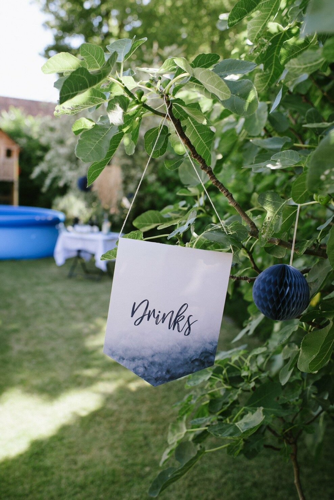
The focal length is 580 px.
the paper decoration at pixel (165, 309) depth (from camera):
97.4 centimeters
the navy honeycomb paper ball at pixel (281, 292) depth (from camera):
92.7 centimeters
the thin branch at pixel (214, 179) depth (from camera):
98.6 centimeters
